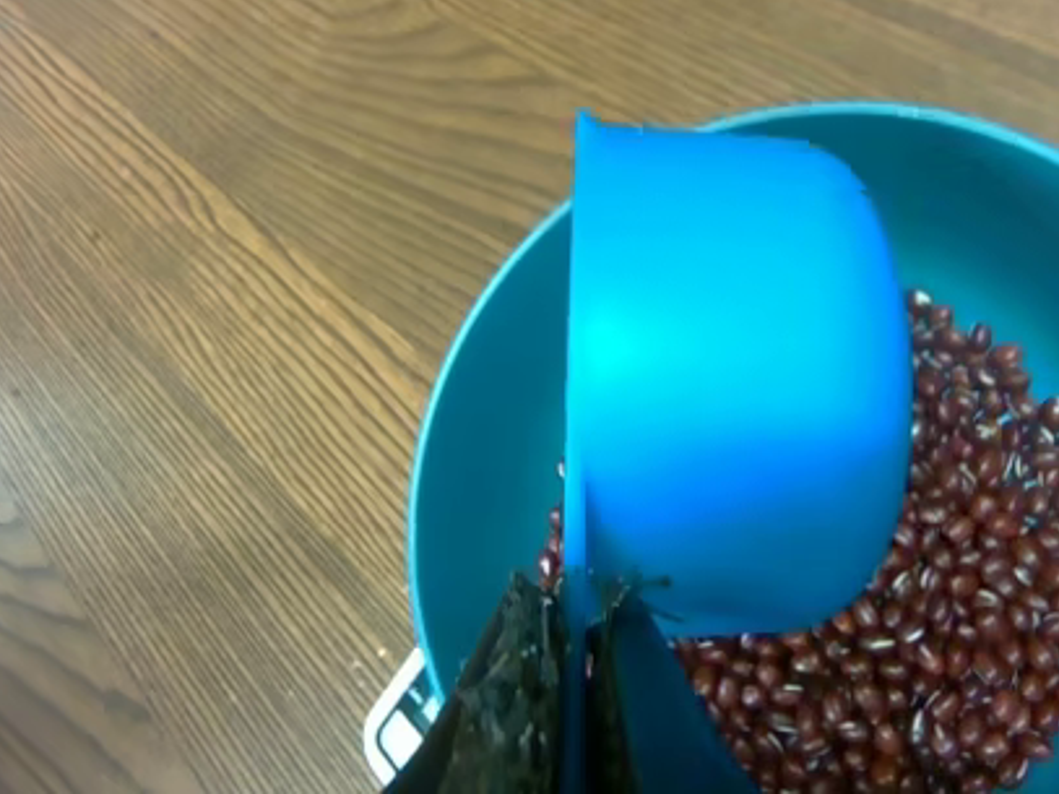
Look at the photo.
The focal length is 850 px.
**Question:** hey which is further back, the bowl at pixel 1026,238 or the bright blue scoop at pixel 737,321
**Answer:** the bowl

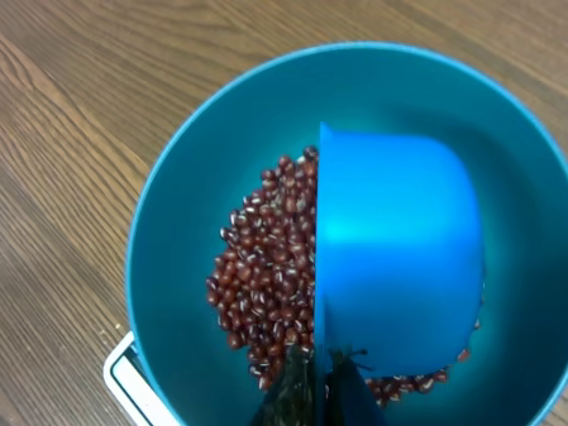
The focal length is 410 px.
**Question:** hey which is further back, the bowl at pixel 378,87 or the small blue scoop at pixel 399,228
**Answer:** the bowl

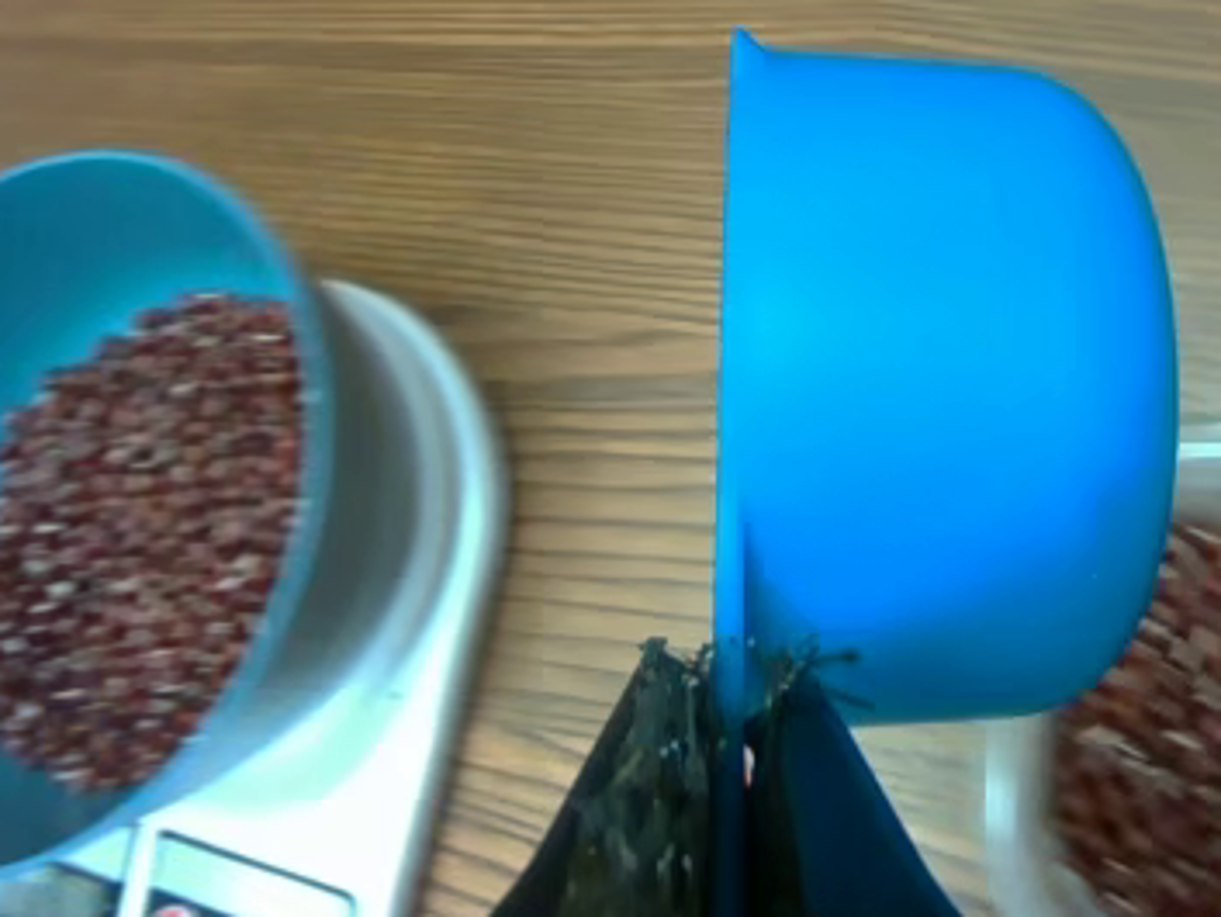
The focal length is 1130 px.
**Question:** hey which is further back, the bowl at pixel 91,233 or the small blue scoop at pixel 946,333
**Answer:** the bowl

